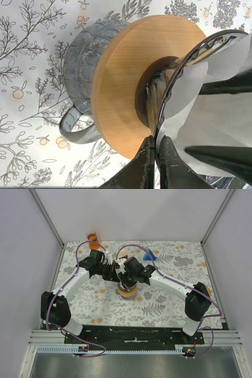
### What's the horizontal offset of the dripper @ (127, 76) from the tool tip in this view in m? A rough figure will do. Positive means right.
-0.02

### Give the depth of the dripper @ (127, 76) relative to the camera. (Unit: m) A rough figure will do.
0.18

